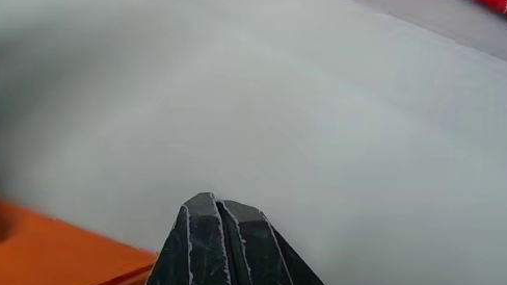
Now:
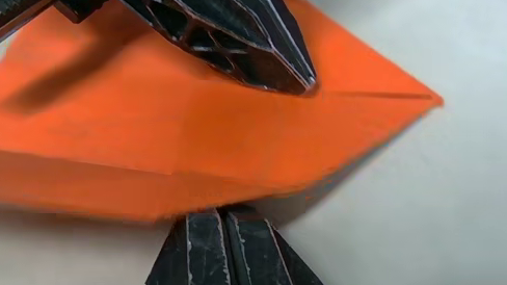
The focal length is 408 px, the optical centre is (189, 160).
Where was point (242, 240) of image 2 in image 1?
on the gripper
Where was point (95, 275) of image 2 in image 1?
out of view
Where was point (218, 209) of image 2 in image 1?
on the gripper
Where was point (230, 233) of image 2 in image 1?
on the gripper
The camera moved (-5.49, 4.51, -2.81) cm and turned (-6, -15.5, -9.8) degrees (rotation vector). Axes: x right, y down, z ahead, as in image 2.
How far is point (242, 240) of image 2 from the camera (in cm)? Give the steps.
In image 1: it moves with the camera, so can't triangulate
Depth by eye ≈ 7.3 cm
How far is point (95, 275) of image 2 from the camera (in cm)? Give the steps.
In image 1: out of view, so can't triangulate
Depth by eye ≈ 9.4 cm
